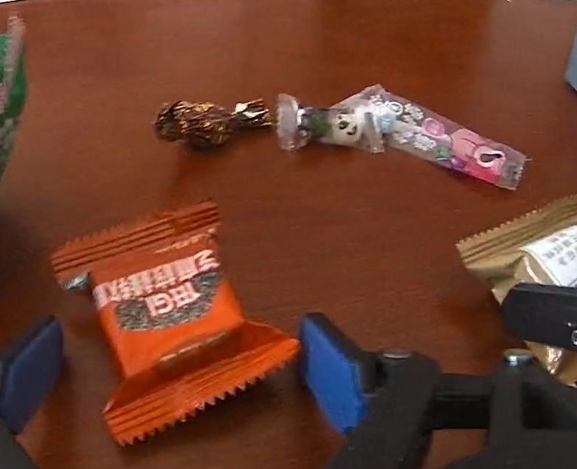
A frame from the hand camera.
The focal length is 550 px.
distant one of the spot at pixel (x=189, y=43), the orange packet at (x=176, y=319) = the spot at pixel (x=189, y=43)
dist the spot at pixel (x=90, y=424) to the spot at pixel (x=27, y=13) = 33.7 cm
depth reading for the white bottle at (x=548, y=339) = not in the image
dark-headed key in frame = no
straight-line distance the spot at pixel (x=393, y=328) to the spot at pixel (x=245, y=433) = 6.5 cm
